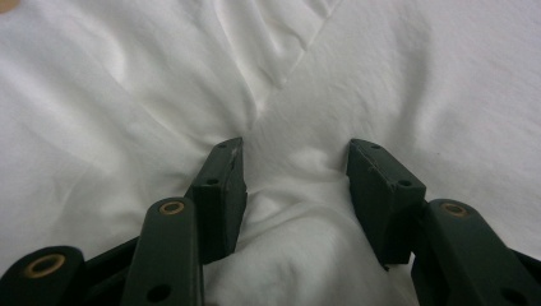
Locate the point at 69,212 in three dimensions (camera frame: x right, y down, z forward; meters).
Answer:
(-0.078, 0.023, 0.106)

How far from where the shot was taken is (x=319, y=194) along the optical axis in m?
0.102

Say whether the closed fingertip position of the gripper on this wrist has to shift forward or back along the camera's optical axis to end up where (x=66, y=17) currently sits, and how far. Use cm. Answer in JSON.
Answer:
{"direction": "forward", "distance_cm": 2.4}

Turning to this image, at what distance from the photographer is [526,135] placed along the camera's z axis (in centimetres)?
11.5

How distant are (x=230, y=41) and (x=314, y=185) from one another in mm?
78

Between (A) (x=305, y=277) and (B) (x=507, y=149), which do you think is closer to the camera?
(A) (x=305, y=277)

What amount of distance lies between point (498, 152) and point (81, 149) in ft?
0.561

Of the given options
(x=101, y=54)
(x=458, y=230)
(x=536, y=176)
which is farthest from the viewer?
(x=101, y=54)

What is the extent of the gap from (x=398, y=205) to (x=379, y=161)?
0.70 inches

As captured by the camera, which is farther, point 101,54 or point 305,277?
point 101,54

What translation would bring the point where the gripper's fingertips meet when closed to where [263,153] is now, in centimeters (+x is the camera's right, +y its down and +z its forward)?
(-1.3, -0.7, 0.2)

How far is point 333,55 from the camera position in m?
0.127

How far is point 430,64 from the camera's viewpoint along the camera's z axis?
12.7 cm

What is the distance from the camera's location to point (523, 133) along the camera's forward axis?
0.380 ft

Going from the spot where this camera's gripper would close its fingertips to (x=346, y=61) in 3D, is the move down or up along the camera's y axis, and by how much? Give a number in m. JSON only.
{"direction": "up", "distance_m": 0.049}

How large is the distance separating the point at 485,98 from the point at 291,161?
93 millimetres

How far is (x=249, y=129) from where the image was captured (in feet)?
0.393

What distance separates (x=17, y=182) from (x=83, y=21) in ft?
0.274

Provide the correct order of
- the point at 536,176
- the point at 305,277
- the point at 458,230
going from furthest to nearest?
the point at 536,176 → the point at 305,277 → the point at 458,230

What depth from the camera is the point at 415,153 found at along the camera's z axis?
112mm

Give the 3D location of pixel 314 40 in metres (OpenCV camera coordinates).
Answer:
(0.021, -0.054, 0.131)

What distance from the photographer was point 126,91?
0.409 ft

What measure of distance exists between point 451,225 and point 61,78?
0.518ft

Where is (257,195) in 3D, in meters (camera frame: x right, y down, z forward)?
(-0.005, 0.016, 0.103)

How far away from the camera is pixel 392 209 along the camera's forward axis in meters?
0.074

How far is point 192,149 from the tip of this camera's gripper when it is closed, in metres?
0.043

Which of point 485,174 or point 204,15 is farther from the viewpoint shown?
point 204,15
